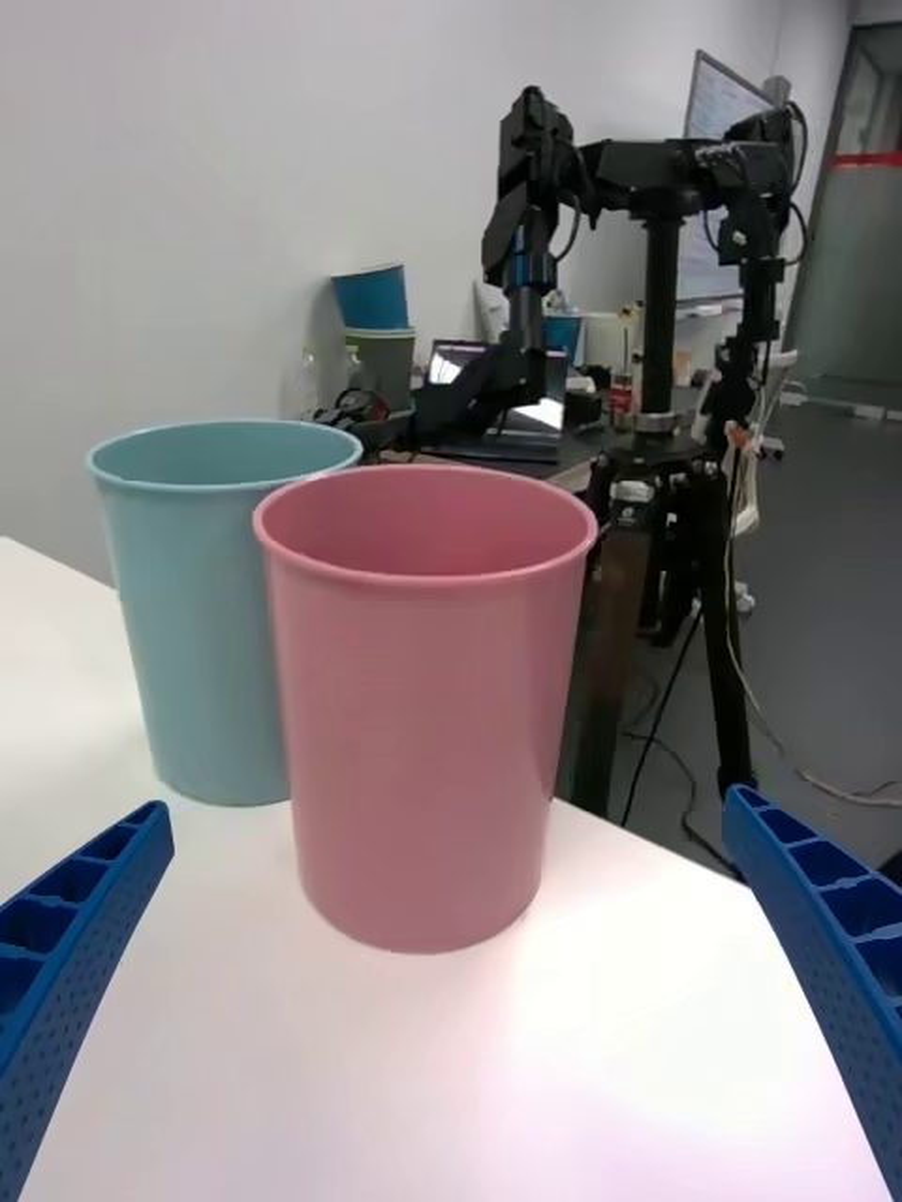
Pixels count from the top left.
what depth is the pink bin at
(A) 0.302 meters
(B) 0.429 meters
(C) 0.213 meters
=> (A)
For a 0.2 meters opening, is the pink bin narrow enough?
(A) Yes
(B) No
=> (A)
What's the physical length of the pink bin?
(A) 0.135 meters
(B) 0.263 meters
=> (B)
